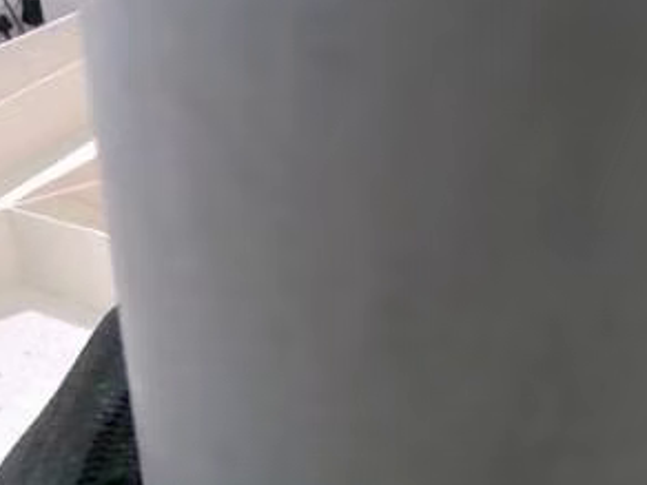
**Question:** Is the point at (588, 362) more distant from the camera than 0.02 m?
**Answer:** yep

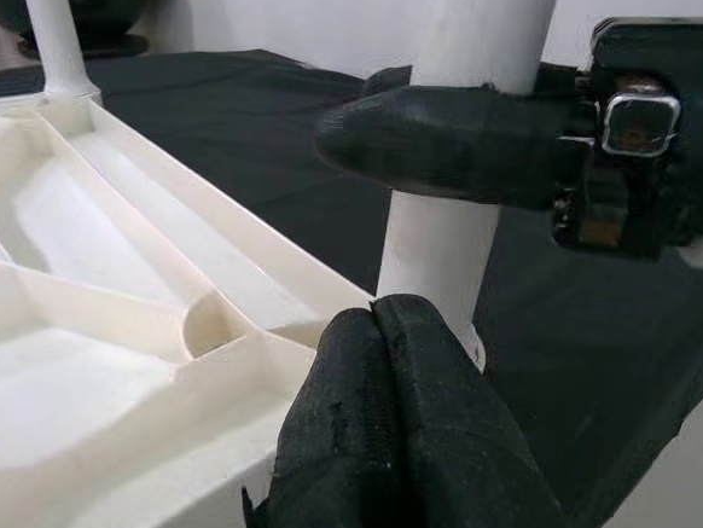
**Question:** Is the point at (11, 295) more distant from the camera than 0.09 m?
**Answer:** yep

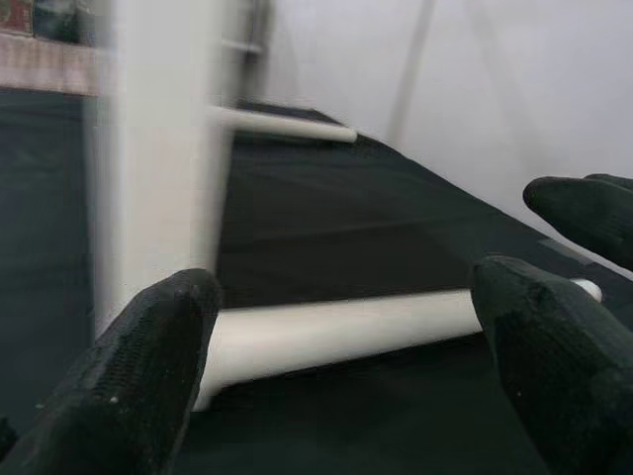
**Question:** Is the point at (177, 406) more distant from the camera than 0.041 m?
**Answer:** yep

